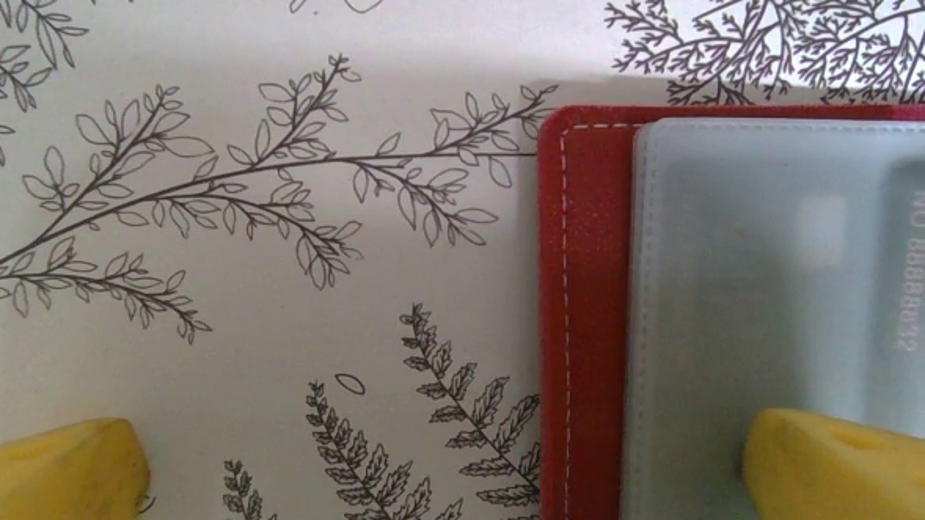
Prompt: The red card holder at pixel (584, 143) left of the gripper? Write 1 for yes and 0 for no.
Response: 0

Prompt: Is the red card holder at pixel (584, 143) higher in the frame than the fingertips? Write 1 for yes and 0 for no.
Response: 1

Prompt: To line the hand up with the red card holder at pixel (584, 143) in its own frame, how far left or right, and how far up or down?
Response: 2.2 centimeters to the right, then 4.2 centimeters up

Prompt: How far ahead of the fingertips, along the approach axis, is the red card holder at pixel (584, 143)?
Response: 1.9 centimeters

